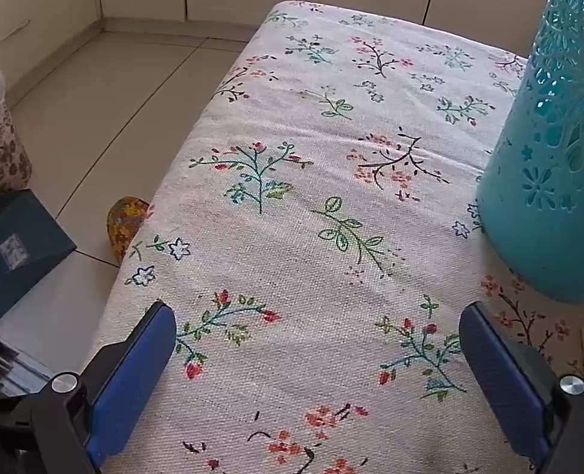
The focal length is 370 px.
[request] camera to the spot at (425,44) distance pls
A) 56.3 cm
B) 6.7 cm
C) 27.7 cm
D) 13.6 cm
[reply] C)
[request] Which one's nearer, the spot at (311,241) or the spot at (241,342)?
A) the spot at (311,241)
B) the spot at (241,342)
[reply] B)
[request] Tell me how far it is between the spot at (425,44) and the spot at (268,426).
A) 66.2 cm
B) 30.9 cm
[reply] B)
[request] distance camera the spot at (280,85)
A) 44.7 cm
B) 21.5 cm
C) 5.0 cm
D) 10.4 cm
[reply] B)
